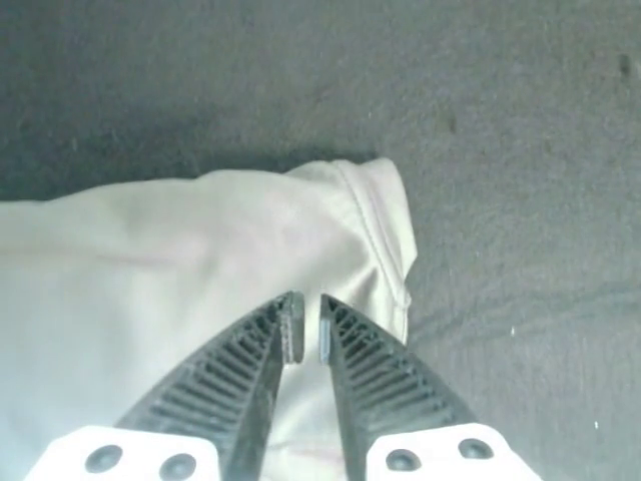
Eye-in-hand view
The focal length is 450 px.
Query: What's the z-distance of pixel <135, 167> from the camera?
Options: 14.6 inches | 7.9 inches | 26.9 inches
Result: 7.9 inches
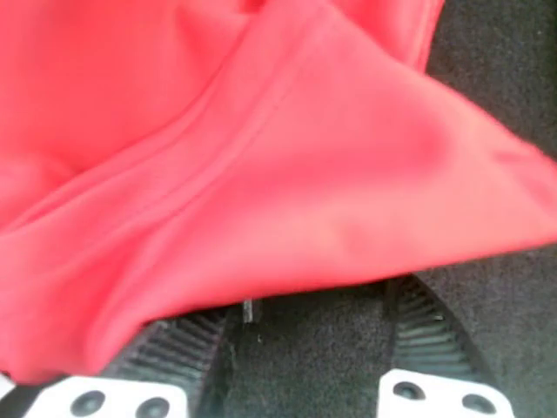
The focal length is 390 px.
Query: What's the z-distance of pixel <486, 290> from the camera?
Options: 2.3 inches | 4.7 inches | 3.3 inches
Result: 4.7 inches
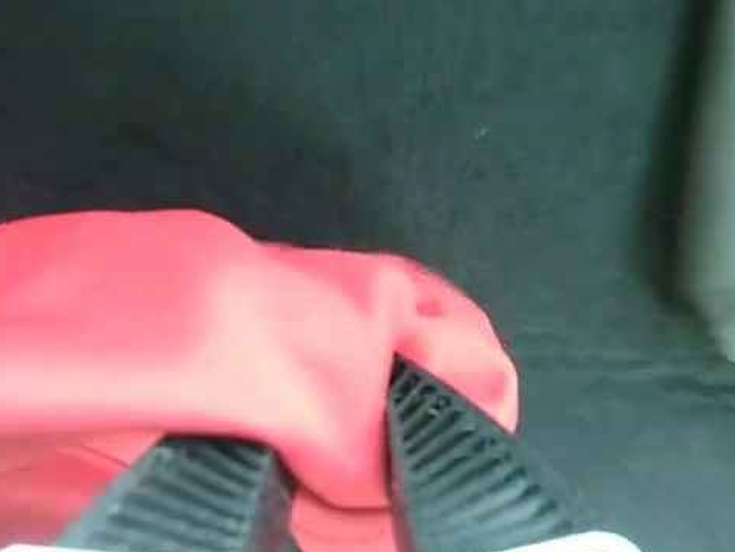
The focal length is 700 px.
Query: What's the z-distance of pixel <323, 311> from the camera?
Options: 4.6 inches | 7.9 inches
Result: 4.6 inches
